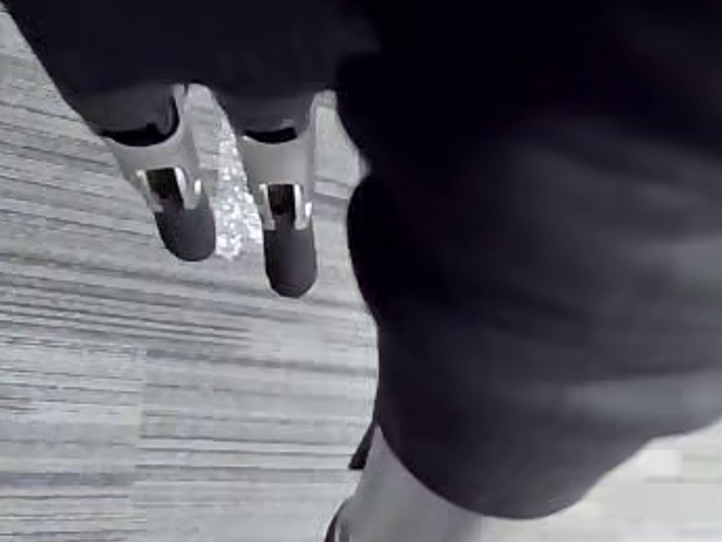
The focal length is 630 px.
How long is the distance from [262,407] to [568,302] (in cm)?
56.2

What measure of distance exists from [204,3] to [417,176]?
0.035 meters

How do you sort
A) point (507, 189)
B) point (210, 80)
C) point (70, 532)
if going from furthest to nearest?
point (70, 532)
point (210, 80)
point (507, 189)

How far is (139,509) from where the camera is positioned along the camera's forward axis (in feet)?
1.799

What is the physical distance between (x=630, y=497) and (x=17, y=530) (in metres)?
0.708

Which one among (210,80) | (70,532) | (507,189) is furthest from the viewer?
(70,532)

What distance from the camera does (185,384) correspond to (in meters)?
0.573

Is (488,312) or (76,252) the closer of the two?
(488,312)

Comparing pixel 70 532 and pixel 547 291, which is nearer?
pixel 547 291

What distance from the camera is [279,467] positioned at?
0.605 metres

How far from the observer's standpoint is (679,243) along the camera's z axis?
0.065m

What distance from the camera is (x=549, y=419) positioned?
0.079m

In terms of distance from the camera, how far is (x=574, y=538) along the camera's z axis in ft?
2.486

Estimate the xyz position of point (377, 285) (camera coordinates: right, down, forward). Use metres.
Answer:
(0.002, 0.002, 0.080)

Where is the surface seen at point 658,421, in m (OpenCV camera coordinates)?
(0.041, 0.021, 0.086)

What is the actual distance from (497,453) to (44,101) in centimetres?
56.6

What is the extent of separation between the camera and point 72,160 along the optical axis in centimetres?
55.5

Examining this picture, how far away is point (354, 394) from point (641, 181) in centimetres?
60.1

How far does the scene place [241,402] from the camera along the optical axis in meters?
0.594

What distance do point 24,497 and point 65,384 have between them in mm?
100

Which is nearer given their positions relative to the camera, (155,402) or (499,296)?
(499,296)

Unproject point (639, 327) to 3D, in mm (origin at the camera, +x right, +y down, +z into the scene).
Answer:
(30, 6, 68)

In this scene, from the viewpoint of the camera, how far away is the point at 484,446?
0.085m
